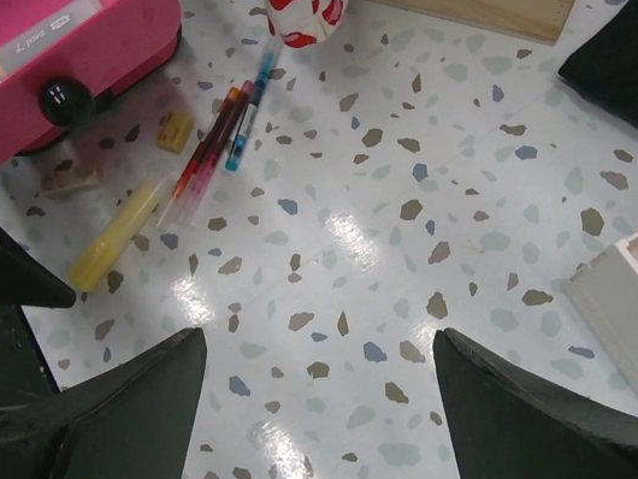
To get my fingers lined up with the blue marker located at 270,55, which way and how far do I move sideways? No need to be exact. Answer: 4 cm to the left.
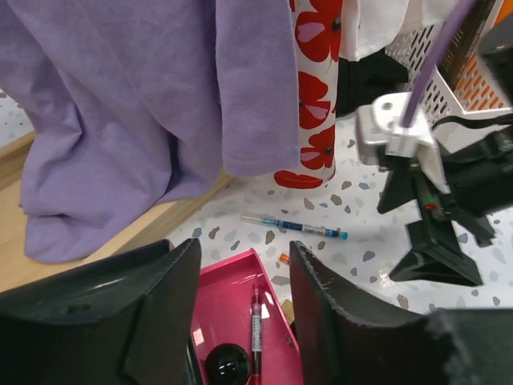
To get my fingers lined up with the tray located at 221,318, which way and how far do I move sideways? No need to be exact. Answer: 3 cm to the left.
